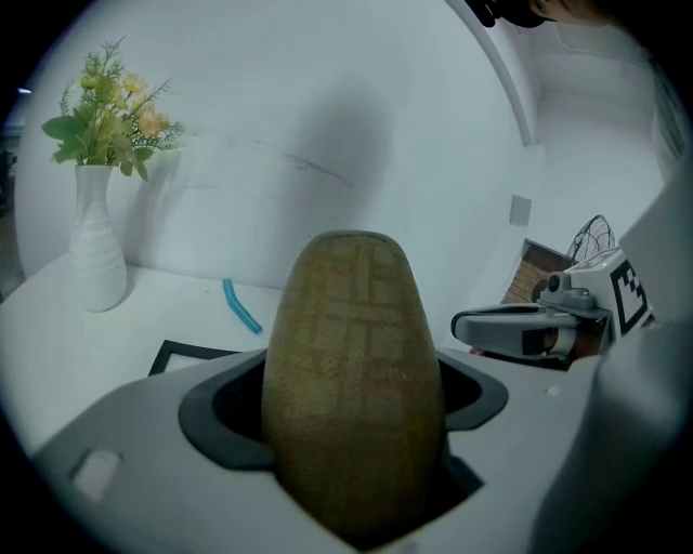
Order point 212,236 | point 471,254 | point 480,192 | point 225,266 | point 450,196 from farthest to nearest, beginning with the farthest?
1. point 471,254
2. point 480,192
3. point 450,196
4. point 225,266
5. point 212,236

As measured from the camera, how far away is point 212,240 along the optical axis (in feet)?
0.856

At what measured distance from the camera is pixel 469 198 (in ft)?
1.787

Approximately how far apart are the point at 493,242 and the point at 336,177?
3.607 feet

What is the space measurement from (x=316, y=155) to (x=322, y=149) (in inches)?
0.64

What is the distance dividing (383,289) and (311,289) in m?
0.036

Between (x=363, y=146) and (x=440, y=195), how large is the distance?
31.4cm

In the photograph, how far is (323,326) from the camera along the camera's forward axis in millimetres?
68

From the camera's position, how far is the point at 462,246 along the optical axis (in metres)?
0.662

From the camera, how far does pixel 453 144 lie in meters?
0.395

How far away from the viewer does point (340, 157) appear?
29.8 cm

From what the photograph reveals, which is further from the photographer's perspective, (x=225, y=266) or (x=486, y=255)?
(x=486, y=255)

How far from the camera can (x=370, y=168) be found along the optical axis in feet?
1.101

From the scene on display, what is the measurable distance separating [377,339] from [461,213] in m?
0.720

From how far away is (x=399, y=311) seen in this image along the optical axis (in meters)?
0.075

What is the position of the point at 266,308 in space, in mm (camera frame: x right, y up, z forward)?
(-156, -64, 292)

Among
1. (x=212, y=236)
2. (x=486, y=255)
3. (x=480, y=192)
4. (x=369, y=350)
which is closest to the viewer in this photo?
(x=369, y=350)

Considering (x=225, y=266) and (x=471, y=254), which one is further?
(x=471, y=254)

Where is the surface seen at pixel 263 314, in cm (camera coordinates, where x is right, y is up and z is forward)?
(-15.4, -7.1, 27.6)

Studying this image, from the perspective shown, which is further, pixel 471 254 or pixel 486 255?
pixel 486 255

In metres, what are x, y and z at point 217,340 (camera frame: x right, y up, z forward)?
(-0.185, -0.092, 0.186)

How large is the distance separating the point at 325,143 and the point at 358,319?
13.81 inches

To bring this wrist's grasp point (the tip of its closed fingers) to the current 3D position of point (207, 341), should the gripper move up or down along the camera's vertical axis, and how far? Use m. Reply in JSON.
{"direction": "down", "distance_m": 0.038}

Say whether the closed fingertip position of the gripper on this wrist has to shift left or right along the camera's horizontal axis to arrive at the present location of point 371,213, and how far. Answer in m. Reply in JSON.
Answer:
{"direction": "right", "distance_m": 0.051}

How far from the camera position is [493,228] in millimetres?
767

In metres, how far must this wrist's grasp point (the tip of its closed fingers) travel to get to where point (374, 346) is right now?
0.052

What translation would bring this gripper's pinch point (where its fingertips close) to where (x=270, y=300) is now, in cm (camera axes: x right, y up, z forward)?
(-17.0, 0.2, 20.9)
